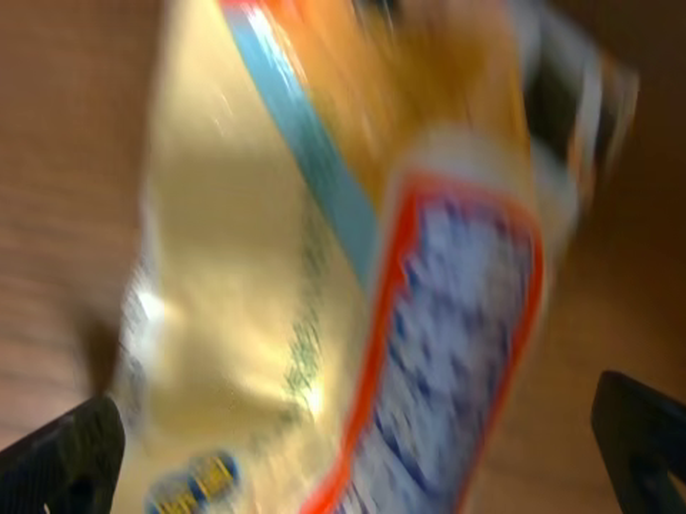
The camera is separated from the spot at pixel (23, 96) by 130 mm.
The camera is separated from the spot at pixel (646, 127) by 150 mm.
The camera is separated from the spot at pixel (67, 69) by 130 mm.
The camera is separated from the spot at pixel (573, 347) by 156 mm.
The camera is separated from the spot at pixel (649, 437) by 73 mm.
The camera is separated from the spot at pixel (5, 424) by 139 mm.
